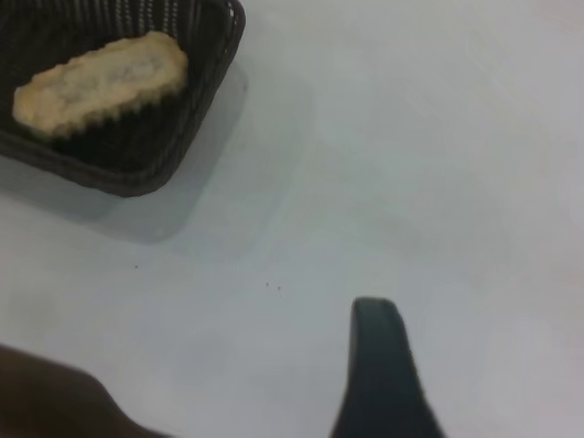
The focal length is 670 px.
Tell me the width of the bread in the real world. -> I'd say 2.4 in.
Figure out the length of the bread. -> About 5.7 in.
What's the as-the-crow-flies distance from the basket @ column 224, row 19 to the bread @ column 103, row 80? -> I'd say 4.3 in.
